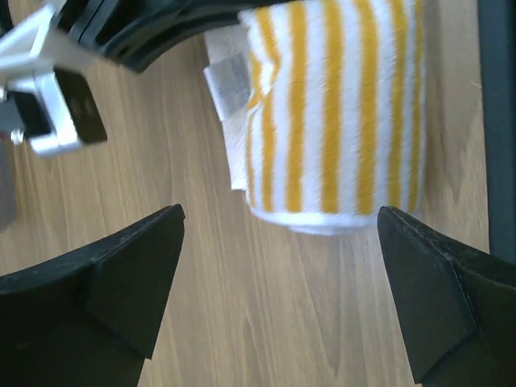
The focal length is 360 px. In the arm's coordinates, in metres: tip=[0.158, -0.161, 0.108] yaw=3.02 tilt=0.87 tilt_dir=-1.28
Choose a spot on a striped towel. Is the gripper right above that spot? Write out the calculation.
Striped towel: at (335, 153)
Going straight down, the gripper lands at: (307, 199)
Offset right in the picture ≈ 0.011 m
Offset up in the picture ≈ 0.023 m
Picture right, in the arm's axes = (cos(yaw), sin(yaw)) = (cos(3.02), sin(3.02)) = (-0.993, 0.121)
Picture up, in the arm's axes = (-sin(yaw), cos(yaw)) = (-0.121, -0.993)
Move = offset right · picture right + offset up · picture up = 0.011 · (-0.993, 0.121) + 0.023 · (-0.121, -0.993) = (-0.014, -0.022) m
Goal = tip + move = (0.158, -0.161) + (-0.014, -0.022) = (0.144, -0.183) m
Distance to move = √((-0.014)² + (-0.022)²) = 0.026 m
Lined up (within 0.02 m)? 0.026 ≥ 0.02, so no
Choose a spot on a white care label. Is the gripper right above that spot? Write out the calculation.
White care label: at (228, 76)
Going straight down, the gripper lands at: (307, 199)
Offset right in the picture ≈ -0.083 m
Offset up in the picture ≈ 0.072 m
Picture right, in the arm's axes = (cos(yaw), sin(yaw)) = (cos(3.02), sin(3.02)) = (-0.993, 0.121)
Picture up, in the arm's axes = (-sin(yaw), cos(yaw)) = (-0.121, -0.993)
Move = offset right · picture right + offset up · picture up = -0.083 · (-0.993, 0.121) + 0.072 · (-0.121, -0.993) = (0.074, -0.082) m
Goal = tip + move = (0.158, -0.161) + (0.074, -0.082) = (0.232, -0.243) m
Distance to move = √(0.074² + (-0.082)²) = 0.110 m
Lined up (within 0.02 m)? 0.110 ≥ 0.02, so no
